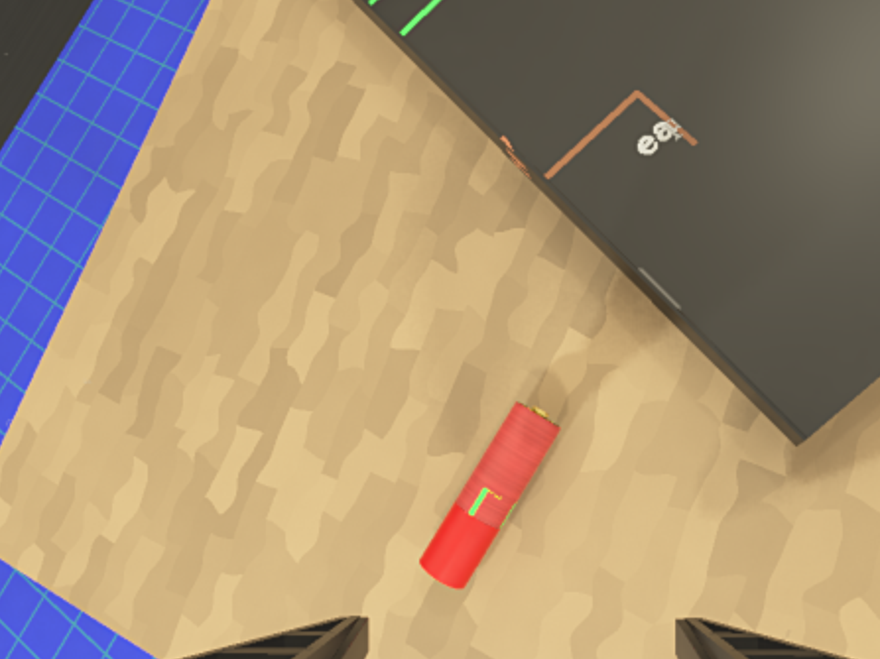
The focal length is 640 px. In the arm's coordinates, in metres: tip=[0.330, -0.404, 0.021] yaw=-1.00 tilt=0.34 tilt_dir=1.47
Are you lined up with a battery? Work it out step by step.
Battery: at (489, 496)
Going straight down, the gripper lands at: (562, 606)
Offset right in the image ≈ -0.016 m
Offset up in the image ≈ 0.028 m
Image right, in the arm's axes = (cos(yaw), sin(yaw)) = (cos(-1.00), sin(-1.00)) = (0.540, -0.841)
Image up, in the arm's axes = (-sin(yaw), cos(yaw)) = (0.841, 0.540)
Move = offset right × image right + offset up × image up = -0.016 × (0.540, -0.841) + 0.028 × (0.841, 0.540) = (0.015, 0.029) m
Target = tip + move = (0.330, -0.404) + (0.015, 0.029) = (0.345, -0.375) m
Distance to move = √(0.015² + 0.029²) = 0.033 m
Lined up (within 0.02 m)? 0.033 ≥ 0.02, so no
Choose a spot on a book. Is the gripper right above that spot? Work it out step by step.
Book: at (784, 101)
Going straight down, the gripper lands at: (562, 606)
Offset right in the image ≈ 0.060 m
Offset up in the image ≈ 0.128 m
Image right, in the arm's axes = (cos(yaw), sin(yaw)) = (cos(-1.00), sin(-1.00)) = (0.540, -0.841)
Image up, in the arm's axes = (-sin(yaw), cos(yaw)) = (0.841, 0.540)
Move = offset right × image right + offset up × image up = 0.060 × (0.540, -0.841) + 0.128 × (0.841, 0.540) = (0.140, 0.019) m
Target = tip + move = (0.330, -0.404) + (0.140, 0.019) = (0.470, -0.385) m
Distance to move = √(0.140² + 0.019²) = 0.141 m
Lined up (within 0.02 m)? 0.141 ≥ 0.02, so no
